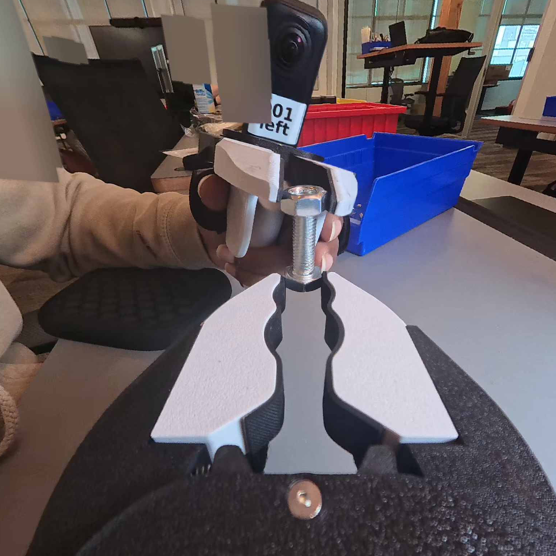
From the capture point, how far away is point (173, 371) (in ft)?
0.263

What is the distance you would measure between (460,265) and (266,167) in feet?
1.068

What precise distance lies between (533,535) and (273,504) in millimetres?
44

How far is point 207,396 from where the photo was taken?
7.2cm

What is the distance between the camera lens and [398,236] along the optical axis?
421 millimetres

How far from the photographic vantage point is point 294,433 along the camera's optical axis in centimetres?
18.9

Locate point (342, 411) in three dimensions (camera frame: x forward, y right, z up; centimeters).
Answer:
(6.6, 1.6, -3.2)

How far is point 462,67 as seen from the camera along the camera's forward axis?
301.8 centimetres

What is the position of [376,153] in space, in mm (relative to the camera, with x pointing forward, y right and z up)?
(598, 206, 252)

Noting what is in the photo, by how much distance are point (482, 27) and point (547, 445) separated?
718.9 centimetres

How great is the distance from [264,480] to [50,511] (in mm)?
38

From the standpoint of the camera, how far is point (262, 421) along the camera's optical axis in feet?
0.224

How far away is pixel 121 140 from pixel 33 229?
895mm

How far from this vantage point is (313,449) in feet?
0.586

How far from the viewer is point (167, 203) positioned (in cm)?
31.3

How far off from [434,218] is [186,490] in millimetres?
514

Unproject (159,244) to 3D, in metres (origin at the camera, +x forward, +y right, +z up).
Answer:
(0.319, -0.121, 0.032)

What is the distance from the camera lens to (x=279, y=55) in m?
0.200
